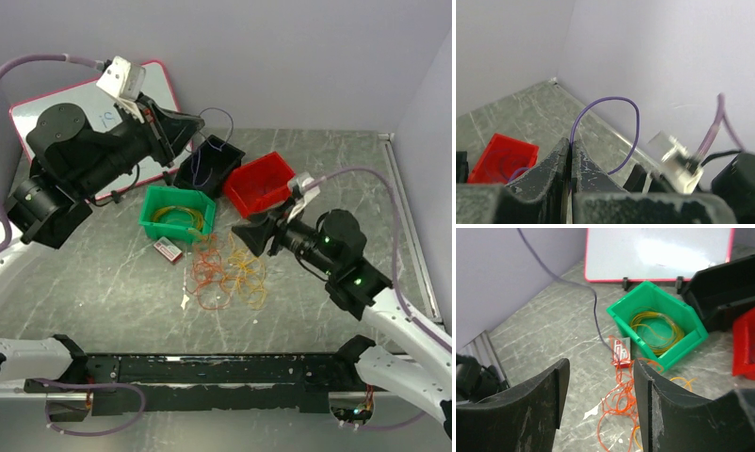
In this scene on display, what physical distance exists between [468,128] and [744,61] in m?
0.75

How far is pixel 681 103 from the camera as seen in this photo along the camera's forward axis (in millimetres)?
772

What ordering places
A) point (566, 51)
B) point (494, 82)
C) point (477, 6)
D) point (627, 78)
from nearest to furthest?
point (477, 6) → point (494, 82) → point (627, 78) → point (566, 51)

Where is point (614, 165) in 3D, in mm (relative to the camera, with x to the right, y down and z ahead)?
(25, 165, 792)

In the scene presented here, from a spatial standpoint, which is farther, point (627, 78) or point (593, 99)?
point (593, 99)

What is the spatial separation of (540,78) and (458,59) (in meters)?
0.36

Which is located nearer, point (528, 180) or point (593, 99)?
point (528, 180)

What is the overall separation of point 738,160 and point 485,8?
0.61 metres

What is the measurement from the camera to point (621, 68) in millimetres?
839

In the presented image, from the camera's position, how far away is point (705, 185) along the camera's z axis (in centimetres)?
84.1

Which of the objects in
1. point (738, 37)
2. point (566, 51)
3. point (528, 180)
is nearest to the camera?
point (528, 180)

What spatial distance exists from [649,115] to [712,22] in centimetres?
33.2

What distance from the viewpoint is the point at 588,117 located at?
91.1cm

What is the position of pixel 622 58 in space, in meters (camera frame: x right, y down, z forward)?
(0.052, -0.169, 0.822)

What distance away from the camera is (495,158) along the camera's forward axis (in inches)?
25.60

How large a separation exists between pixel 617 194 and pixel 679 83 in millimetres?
751

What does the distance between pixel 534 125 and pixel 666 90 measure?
16.62 inches

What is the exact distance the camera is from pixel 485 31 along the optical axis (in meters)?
0.63

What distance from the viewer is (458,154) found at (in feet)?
1.83

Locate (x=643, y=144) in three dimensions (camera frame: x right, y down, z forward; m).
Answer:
(0.132, 0.113, 0.910)

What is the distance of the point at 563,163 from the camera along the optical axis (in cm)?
10.2

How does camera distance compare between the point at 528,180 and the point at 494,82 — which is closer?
the point at 528,180

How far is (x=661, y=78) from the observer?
0.78 metres
